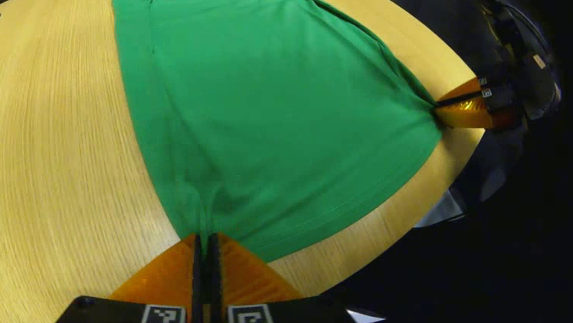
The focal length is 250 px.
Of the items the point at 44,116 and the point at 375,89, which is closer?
the point at 44,116

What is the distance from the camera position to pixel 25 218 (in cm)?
9.3

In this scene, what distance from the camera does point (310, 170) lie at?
0.181 m

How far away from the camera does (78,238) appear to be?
0.107 meters

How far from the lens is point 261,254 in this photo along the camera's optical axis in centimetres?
14.7

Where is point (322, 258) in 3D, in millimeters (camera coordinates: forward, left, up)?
(159, -30, -76)

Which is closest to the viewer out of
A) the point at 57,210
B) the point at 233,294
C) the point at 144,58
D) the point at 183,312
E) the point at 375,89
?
the point at 183,312

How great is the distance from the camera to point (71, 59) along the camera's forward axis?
0.153m

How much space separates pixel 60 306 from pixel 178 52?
0.871ft

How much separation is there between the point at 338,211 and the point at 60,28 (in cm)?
39.5

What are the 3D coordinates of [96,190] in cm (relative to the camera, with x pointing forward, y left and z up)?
(12.4, 12.2, -2.5)

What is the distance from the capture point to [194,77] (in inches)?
7.32

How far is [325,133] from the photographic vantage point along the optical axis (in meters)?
0.201

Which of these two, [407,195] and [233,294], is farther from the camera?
[407,195]

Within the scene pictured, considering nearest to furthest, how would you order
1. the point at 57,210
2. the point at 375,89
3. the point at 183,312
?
1. the point at 183,312
2. the point at 57,210
3. the point at 375,89

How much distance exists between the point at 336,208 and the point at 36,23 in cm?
47.5

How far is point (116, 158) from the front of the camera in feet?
0.452

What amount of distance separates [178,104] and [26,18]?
39.6cm

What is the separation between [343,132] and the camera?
0.208 m

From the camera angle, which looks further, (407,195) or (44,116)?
(407,195)

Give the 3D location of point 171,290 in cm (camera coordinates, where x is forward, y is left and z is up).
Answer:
(8.0, 4.2, -6.2)

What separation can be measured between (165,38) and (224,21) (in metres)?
0.076

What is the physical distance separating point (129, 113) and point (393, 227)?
0.238 metres
